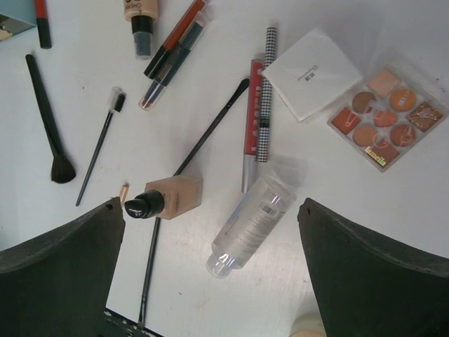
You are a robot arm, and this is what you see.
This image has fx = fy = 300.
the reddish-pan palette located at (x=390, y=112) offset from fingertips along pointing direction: 11 centimeters
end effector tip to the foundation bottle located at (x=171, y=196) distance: 14 centimeters
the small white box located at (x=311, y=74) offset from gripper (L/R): Right: 8 centimeters
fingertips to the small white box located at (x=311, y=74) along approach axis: 12 centimeters
